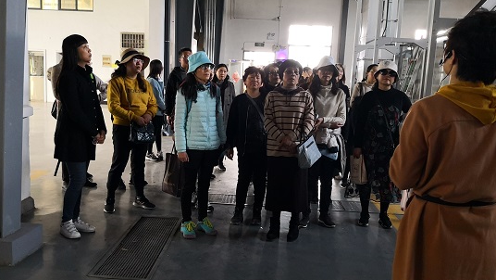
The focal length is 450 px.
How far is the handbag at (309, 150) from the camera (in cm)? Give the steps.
Edge pixels: (309, 136), (309, 168)
True span ≈ 27.3 cm
Span in pixels = 168 - 136 = 32 px
Distance = focal length × true span / span in pixels = 450 × 27.3 / 32 = 383.9 cm
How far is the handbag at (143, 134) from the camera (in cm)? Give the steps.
Edge pixels: (130, 132), (154, 132)
True span ≈ 24.5 cm
Span in pixels = 154 - 130 = 24 px
Distance = focal length × true span / span in pixels = 450 × 24.5 / 24 = 459.4 cm
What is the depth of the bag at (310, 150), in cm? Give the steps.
Edge pixels: (309, 136), (309, 168)
True span ≈ 26.9 cm
Span in pixels = 168 - 136 = 32 px
Distance = focal length × true span / span in pixels = 450 × 26.9 / 32 = 378.3 cm
